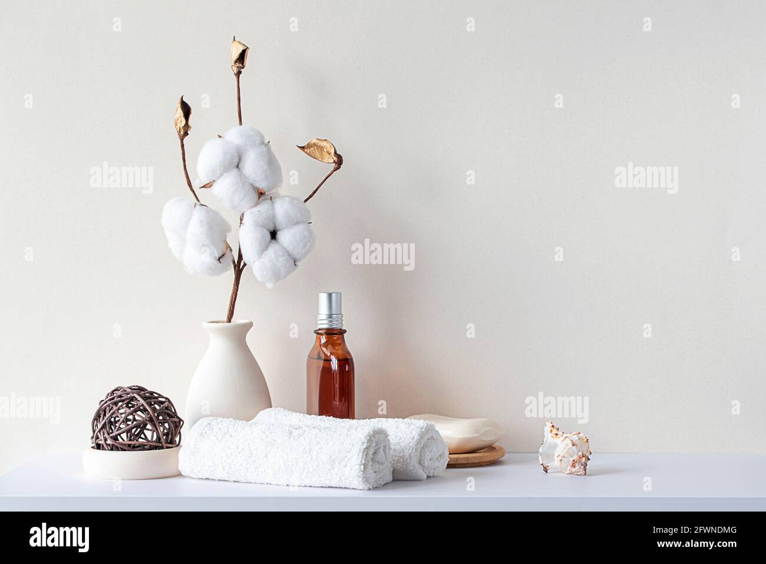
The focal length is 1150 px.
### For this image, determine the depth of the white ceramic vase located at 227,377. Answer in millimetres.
Close to 1039mm.

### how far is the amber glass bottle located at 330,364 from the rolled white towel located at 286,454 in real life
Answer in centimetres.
Best guess: 14.0cm.

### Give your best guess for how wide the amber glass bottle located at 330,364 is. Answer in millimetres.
Something like 43mm.

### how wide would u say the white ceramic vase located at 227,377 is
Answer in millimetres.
67mm or so.

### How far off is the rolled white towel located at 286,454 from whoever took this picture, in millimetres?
Close to 928mm.

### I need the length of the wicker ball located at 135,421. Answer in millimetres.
Estimated 77mm.

